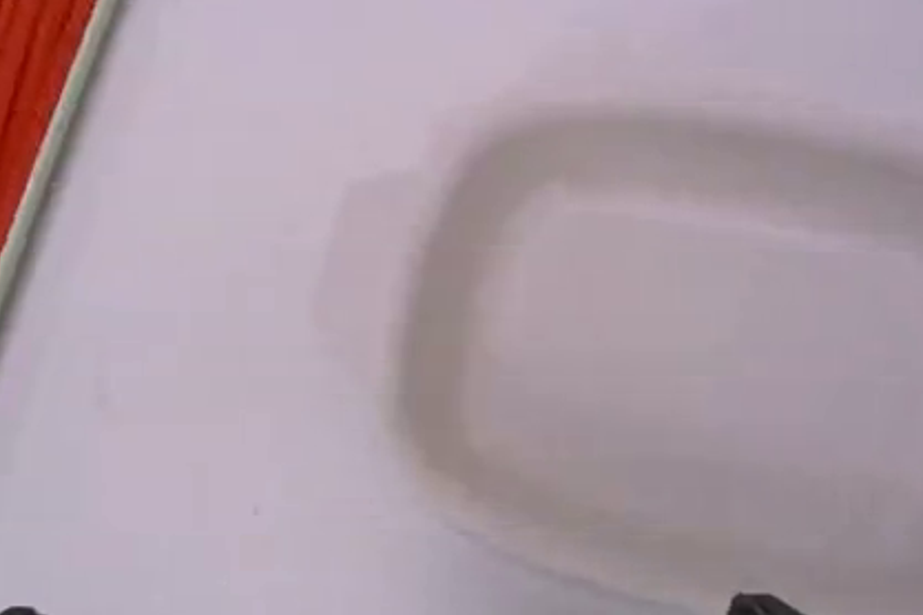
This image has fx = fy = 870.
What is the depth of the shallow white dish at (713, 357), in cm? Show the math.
Real size ≈ 14.3 cm
Opposite edges: (690, 607), (753, 125)
Size in the image = sqrt((753 - 690)^2 + (607 - 125)^2) = 486 px
Depth = focal length * real size / size in the image = 870 * 14.3 / 486 = 25.6 cm
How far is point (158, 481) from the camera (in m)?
0.308
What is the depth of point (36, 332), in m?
0.332
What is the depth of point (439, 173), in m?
0.269
